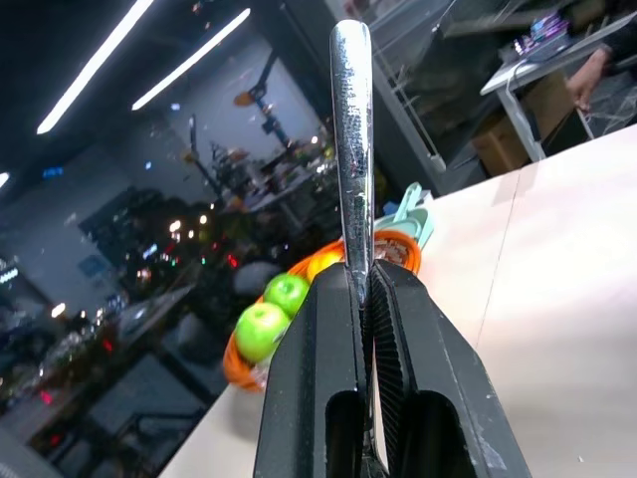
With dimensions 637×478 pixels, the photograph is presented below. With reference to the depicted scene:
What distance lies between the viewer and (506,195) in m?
0.559

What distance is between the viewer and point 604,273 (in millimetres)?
335

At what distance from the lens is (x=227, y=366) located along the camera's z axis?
49.9 centimetres

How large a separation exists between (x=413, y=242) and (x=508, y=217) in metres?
0.142

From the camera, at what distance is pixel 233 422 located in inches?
18.92

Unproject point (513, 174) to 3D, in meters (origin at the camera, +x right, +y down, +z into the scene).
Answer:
(0.297, -0.103, 0.602)

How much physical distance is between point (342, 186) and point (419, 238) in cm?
51.0

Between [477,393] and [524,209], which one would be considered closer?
[477,393]

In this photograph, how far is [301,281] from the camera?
549 mm

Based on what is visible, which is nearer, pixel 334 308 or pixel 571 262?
pixel 334 308

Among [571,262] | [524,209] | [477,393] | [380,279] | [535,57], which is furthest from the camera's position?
[535,57]

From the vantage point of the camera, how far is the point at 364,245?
0.100m

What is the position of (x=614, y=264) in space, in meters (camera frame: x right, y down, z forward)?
(0.254, 0.019, 0.337)

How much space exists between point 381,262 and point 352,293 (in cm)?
1.9

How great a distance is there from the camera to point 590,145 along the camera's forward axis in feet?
1.761

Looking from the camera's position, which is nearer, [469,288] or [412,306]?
[412,306]

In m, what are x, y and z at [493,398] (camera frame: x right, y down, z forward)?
(0.027, 0.024, 0.060)

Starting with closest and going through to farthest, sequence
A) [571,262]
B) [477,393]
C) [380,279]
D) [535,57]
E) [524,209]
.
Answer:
[477,393] → [380,279] → [571,262] → [524,209] → [535,57]

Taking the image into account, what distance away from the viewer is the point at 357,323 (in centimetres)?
7.1

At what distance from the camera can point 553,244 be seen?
40.7 centimetres

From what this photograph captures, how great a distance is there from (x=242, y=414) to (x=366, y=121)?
461 mm

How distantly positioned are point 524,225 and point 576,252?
96 mm
